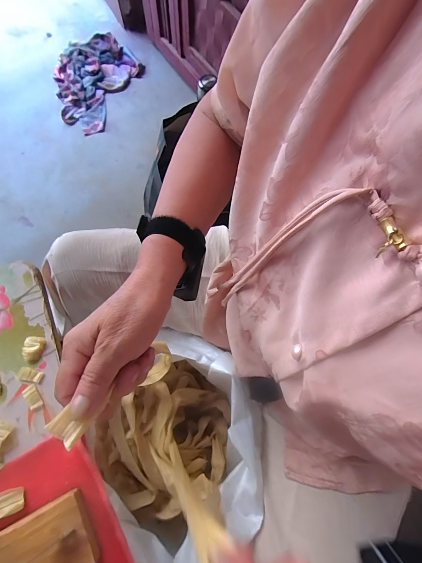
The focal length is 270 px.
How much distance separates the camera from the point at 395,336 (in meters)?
0.15

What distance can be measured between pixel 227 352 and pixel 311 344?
0.28 m

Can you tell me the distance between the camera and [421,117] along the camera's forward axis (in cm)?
12.1

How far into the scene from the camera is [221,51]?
926 mm

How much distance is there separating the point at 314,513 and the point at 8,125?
1384 millimetres

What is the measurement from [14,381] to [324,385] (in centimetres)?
31.3

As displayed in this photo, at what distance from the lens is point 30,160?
984 mm

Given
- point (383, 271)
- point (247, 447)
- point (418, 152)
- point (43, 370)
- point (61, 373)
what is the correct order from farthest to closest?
point (247, 447) > point (43, 370) > point (61, 373) > point (383, 271) > point (418, 152)

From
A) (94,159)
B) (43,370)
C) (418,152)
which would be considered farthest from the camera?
(94,159)

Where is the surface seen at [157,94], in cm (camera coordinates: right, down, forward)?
(-22.2, -77.4, 112.9)

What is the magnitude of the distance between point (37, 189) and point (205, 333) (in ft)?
2.86

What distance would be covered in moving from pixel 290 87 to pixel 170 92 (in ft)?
3.86

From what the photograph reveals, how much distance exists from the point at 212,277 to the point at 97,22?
4.903 feet

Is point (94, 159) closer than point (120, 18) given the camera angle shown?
Yes

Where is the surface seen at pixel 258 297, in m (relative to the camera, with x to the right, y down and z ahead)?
(0.040, 0.014, 0.231)

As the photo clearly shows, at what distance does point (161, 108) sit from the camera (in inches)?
44.04

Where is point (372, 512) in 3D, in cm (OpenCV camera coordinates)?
(18.9, 27.1, 32.0)

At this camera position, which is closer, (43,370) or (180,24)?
(43,370)

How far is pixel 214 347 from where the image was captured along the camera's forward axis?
457 mm

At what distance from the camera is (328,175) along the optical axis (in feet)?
0.54

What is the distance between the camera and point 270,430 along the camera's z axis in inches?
15.45

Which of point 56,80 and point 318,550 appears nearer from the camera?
point 318,550

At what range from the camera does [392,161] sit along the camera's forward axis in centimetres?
13.2
